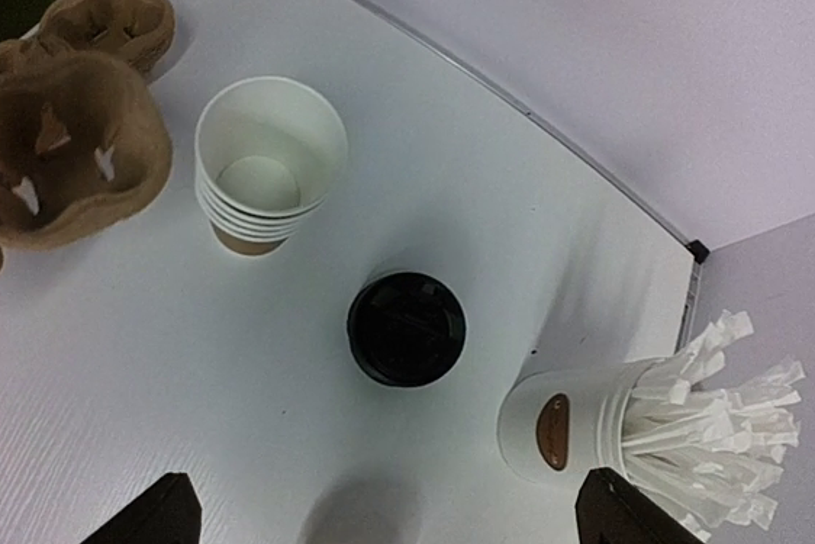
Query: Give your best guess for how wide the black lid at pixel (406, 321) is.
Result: 0.089 m.
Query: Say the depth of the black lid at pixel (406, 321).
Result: 0.375 m.
